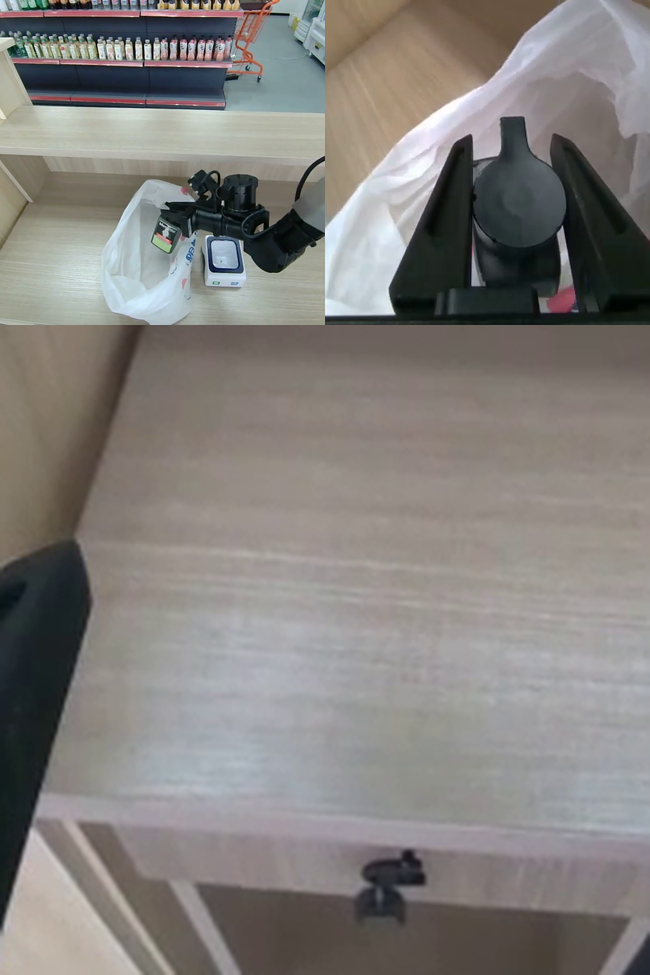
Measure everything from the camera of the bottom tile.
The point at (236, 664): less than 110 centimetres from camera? Yep.
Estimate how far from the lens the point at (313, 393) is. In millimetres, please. 573
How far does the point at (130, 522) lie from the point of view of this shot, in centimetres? 53.0
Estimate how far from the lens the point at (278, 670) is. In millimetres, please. 482
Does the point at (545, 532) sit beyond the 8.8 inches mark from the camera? Yep.
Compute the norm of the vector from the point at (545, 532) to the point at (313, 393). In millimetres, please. 149
